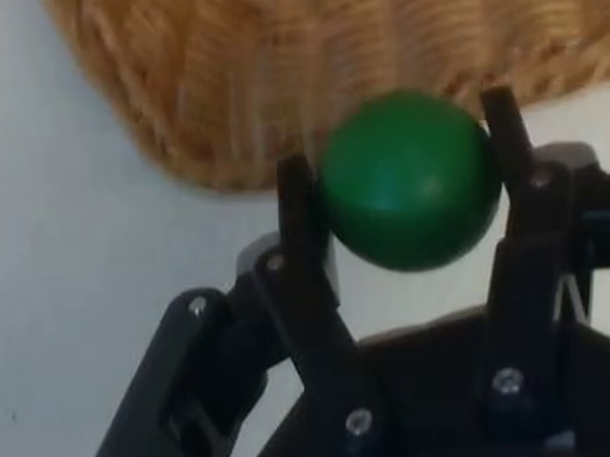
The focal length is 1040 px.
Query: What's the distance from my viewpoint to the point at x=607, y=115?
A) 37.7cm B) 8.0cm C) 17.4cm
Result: A) 37.7cm
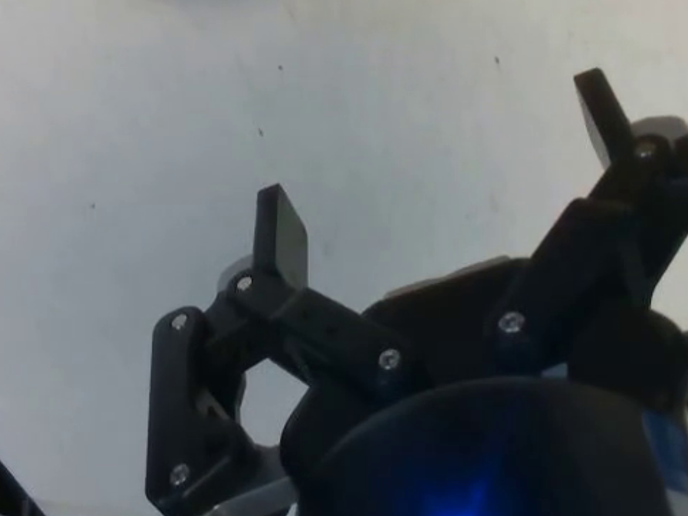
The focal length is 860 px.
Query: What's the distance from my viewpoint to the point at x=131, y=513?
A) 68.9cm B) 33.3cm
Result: A) 68.9cm
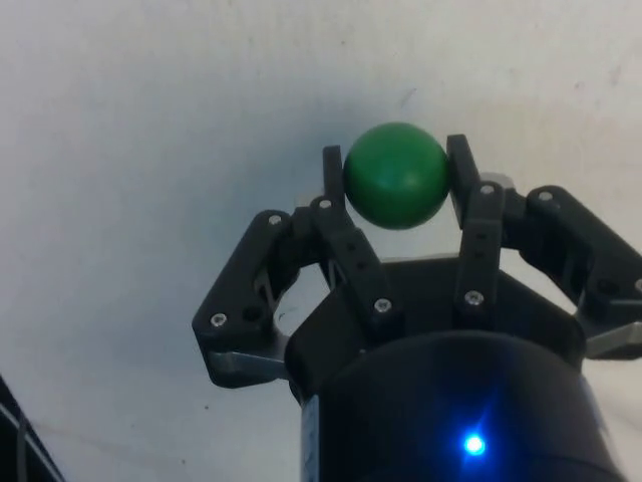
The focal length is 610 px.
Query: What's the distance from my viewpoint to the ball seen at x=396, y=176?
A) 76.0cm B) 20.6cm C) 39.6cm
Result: B) 20.6cm
